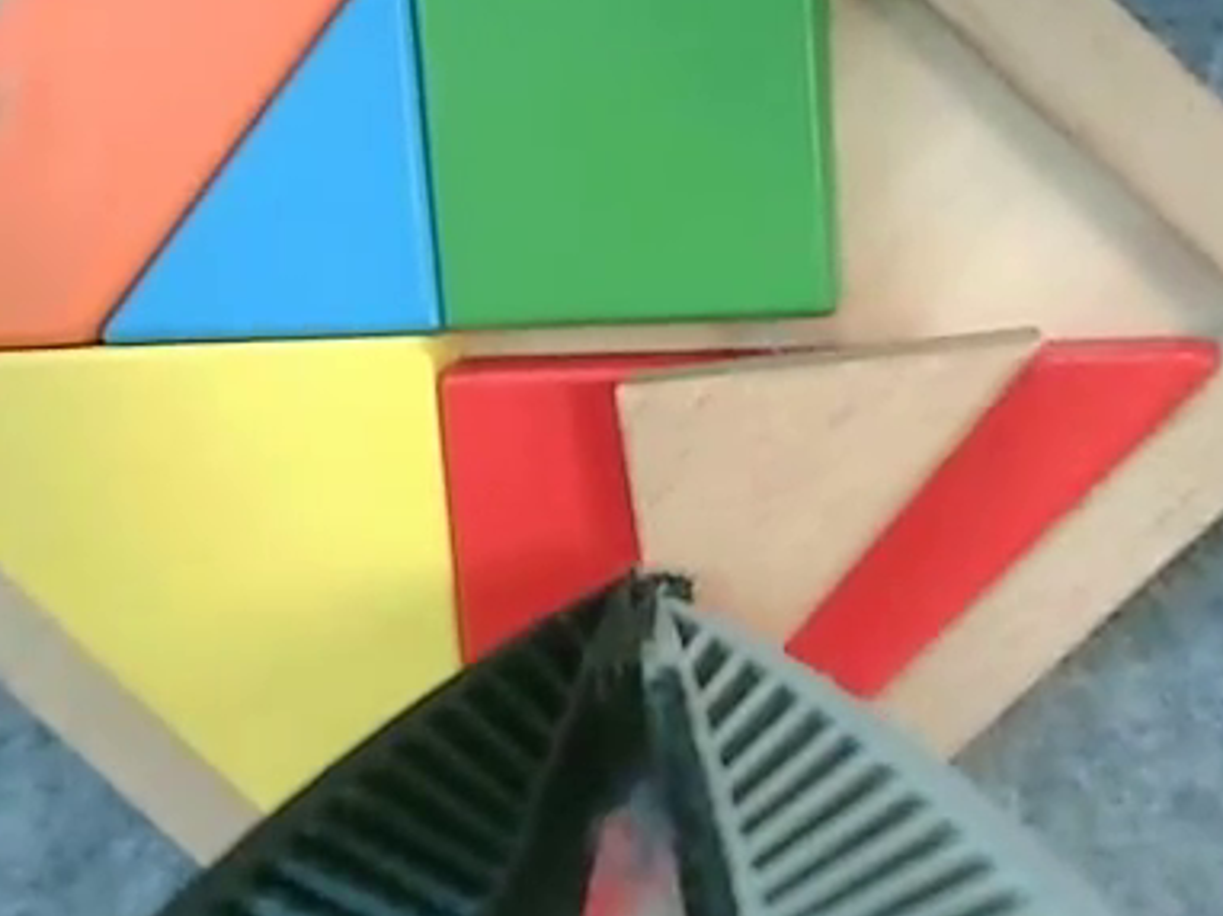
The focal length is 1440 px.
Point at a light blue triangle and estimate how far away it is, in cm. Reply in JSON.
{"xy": [308, 238], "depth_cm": 13.2}
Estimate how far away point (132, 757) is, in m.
0.151
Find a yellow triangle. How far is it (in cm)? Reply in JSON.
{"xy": [222, 510], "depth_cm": 14.1}
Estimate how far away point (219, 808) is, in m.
0.150
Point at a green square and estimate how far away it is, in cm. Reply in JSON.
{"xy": [622, 62], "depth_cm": 12.3}
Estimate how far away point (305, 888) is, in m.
0.091
